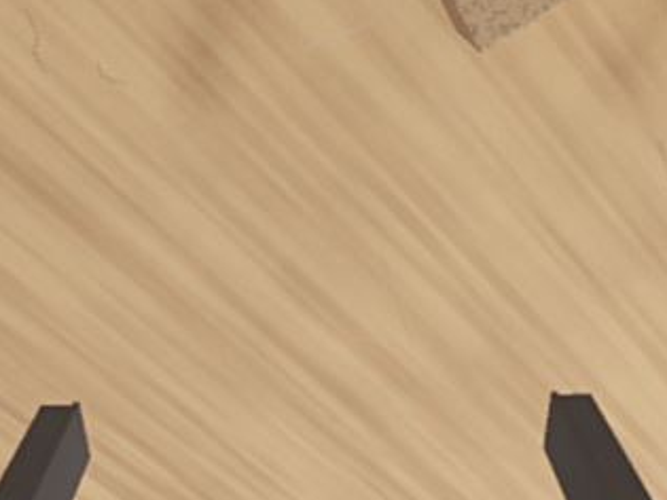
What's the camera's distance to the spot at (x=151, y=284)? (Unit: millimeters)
around 181 mm
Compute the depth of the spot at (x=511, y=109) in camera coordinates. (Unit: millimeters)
around 165 mm
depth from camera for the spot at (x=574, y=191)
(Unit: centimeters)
around 17.4 cm
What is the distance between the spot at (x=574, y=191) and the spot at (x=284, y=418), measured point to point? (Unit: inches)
around 3.7 in
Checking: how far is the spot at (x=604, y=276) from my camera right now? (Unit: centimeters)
around 18.3 cm
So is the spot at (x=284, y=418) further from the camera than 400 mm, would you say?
no
